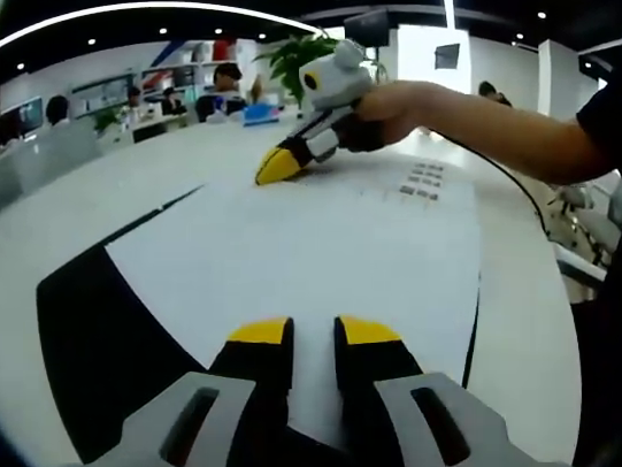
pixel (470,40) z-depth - 3016 mm
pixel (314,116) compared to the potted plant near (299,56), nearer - pixel (314,116)
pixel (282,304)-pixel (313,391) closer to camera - pixel (313,391)
